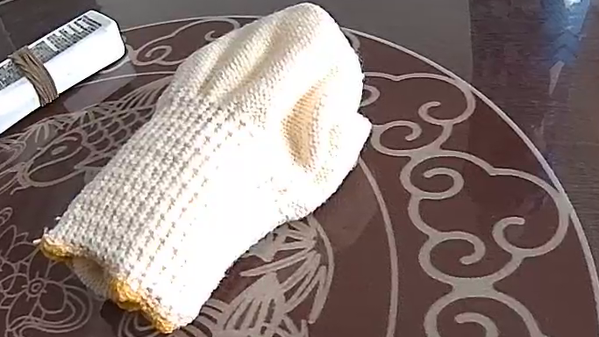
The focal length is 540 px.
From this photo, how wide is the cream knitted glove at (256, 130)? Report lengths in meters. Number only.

0.051

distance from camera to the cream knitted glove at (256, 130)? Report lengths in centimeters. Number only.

14.2

